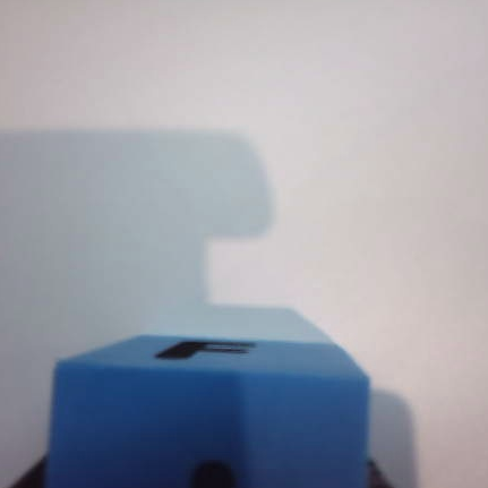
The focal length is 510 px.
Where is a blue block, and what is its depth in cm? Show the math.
Pixel: (210, 435)
Edge pixels: (51, 434), (367, 434)
Size in pixels = 367 - 51 = 316 px
Real size ≈ 4.8 cm
Distance from the camera = focal length × real size / size in pixels = 510 × 4.8 / 316 = 7.7 cm
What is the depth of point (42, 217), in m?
0.134
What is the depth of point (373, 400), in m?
0.127
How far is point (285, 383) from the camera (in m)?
0.078
